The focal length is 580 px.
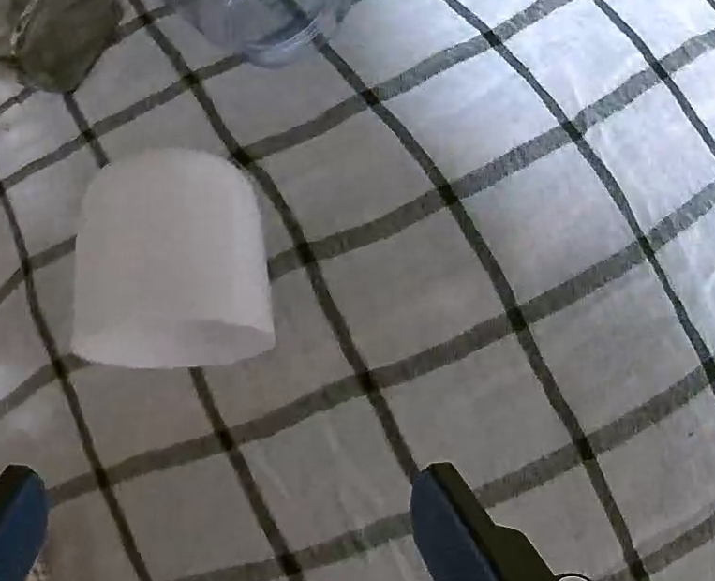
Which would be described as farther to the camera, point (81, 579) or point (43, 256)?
point (43, 256)

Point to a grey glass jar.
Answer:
(24, 22)

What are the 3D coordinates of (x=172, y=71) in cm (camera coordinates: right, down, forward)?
(-8.3, -10.5, 24.9)

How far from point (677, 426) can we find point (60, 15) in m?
0.31

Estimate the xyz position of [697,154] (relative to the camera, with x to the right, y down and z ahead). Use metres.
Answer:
(0.144, -0.056, 0.206)

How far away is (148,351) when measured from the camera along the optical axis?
19.6 cm

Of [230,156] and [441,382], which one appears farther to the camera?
[230,156]

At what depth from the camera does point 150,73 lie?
251 mm

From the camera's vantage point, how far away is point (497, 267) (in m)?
0.21

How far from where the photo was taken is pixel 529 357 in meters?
0.20

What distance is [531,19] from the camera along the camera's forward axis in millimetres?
229

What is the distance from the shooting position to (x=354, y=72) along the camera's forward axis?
0.23m

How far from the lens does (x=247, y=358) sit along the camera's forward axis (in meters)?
0.21

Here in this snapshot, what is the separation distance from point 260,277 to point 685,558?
0.19m

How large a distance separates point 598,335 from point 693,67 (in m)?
0.13

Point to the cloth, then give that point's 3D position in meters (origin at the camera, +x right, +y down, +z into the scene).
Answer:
[499, 237], at (0.054, -0.020, 0.212)

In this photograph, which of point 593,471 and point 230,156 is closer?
point 593,471

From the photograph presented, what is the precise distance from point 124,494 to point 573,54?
263 millimetres

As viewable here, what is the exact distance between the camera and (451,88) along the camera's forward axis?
22.7 centimetres
